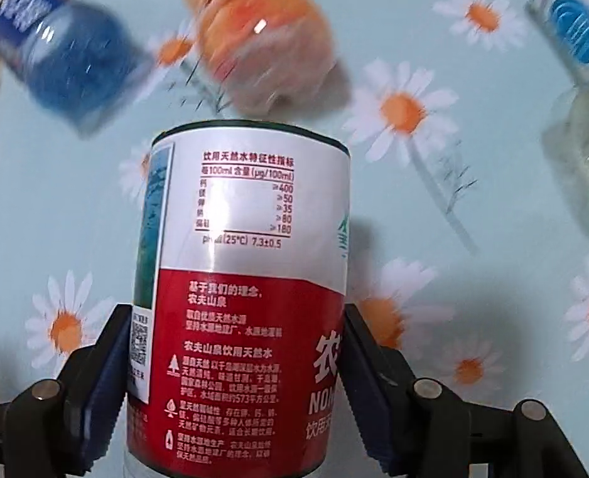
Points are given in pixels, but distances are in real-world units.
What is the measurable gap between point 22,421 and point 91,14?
0.18 m

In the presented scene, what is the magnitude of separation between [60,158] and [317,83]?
151mm

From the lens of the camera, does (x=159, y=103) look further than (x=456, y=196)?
Yes

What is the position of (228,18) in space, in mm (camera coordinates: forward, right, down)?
(134, -24, -88)

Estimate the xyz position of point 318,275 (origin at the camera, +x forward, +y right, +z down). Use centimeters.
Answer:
(9.1, 0.6, 0.9)

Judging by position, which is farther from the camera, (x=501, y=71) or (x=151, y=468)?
(x=501, y=71)

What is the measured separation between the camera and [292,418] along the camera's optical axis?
3.40 inches

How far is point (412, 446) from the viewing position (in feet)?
0.23

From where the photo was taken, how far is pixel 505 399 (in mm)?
153

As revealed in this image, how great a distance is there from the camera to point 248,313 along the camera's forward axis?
0.08 metres

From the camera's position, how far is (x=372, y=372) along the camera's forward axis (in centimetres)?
8.8

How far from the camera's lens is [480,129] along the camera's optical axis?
6.96 inches

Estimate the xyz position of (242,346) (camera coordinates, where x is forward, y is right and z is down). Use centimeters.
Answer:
(8.3, -1.1, 2.4)

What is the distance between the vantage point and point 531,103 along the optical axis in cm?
17.7

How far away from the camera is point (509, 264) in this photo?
164mm

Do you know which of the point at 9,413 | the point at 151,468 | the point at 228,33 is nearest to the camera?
the point at 9,413

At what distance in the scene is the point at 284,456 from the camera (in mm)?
85

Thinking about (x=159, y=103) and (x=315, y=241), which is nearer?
(x=315, y=241)

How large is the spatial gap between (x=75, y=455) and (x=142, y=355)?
0.03 m

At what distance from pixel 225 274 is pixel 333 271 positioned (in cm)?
2.7

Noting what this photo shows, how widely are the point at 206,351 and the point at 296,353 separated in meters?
0.02

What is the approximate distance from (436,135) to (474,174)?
0.088ft

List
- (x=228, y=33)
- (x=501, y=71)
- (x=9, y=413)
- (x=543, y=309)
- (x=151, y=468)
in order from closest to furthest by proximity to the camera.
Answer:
1. (x=9, y=413)
2. (x=151, y=468)
3. (x=228, y=33)
4. (x=543, y=309)
5. (x=501, y=71)
